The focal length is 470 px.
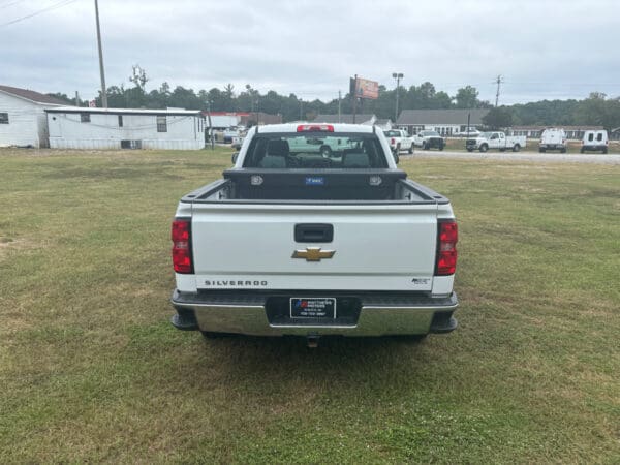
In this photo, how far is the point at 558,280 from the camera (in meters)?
5.67

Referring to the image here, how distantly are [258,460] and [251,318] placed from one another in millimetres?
833

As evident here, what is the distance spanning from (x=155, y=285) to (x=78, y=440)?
8.93 feet

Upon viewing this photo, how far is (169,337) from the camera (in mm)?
4164

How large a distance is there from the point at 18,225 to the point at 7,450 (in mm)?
6839

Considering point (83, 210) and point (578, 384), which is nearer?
point (578, 384)

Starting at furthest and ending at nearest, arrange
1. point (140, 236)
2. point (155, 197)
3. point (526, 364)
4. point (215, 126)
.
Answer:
point (215, 126), point (155, 197), point (140, 236), point (526, 364)

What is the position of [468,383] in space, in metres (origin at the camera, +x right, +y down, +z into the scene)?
(1.17, 1.12, 3.45)

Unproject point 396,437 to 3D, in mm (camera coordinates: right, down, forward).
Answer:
(532, 1265, 2873)

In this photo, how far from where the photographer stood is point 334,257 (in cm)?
298

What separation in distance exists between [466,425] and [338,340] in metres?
1.36

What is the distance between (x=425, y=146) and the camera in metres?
40.3

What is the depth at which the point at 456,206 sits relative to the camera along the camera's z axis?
10.9m

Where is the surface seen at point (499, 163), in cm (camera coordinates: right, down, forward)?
(995, -361, 2444)

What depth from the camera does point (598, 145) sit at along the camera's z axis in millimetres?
37375

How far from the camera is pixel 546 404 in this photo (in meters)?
3.21

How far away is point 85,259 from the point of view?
20.9ft

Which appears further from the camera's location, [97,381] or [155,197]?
[155,197]

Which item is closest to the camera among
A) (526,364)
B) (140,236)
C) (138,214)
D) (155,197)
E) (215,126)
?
(526,364)

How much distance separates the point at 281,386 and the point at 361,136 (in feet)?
9.54

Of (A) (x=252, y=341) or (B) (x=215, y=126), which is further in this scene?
(B) (x=215, y=126)

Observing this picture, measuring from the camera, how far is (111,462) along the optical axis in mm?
2646

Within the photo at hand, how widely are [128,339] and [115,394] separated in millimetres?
869
